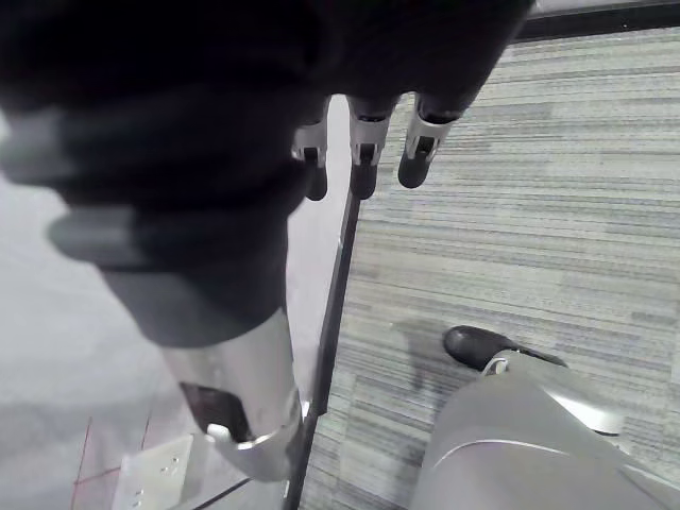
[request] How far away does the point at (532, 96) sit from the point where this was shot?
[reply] The point at (532, 96) sits about 64.9 centimeters away.
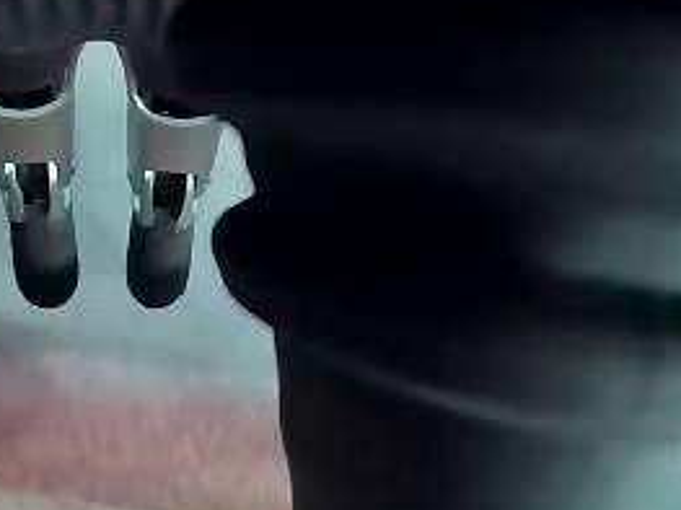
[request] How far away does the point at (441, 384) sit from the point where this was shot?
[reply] The point at (441, 384) sits about 6.1 centimeters away.
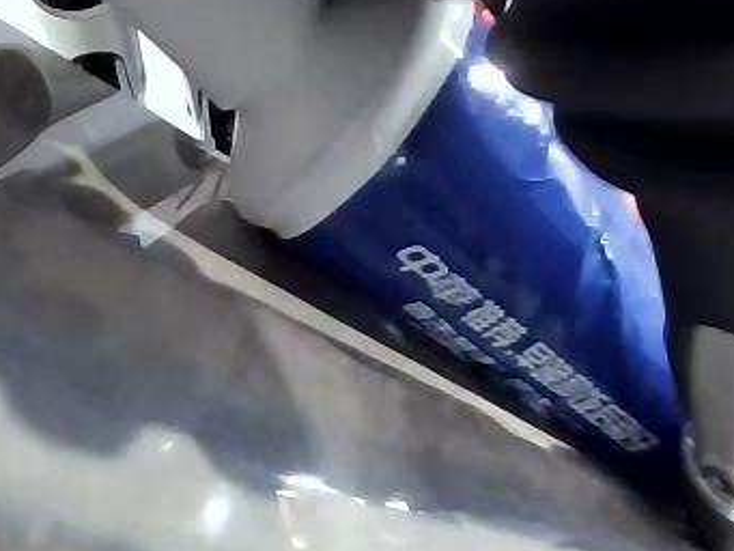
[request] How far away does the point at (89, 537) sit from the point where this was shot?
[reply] The point at (89, 537) sits about 10.3 centimeters away.
